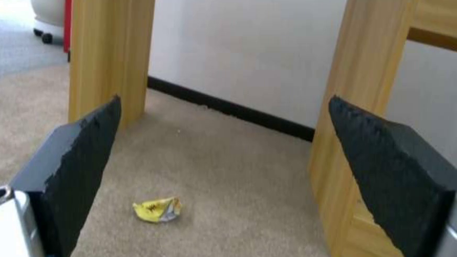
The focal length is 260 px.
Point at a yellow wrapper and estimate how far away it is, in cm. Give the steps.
Location: (162, 210)
Edges: (136, 214), (180, 207)
Span in pixels = √((180 − 136)² + (214 − 207)²) = 45 px
Actual span ≈ 10.3 cm
Depth = focal length × actual span / span in pixels = 260 × 10.3 / 45 = 59.5 cm
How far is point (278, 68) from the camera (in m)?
1.22
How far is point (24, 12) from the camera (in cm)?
244.4
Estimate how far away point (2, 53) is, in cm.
136.8
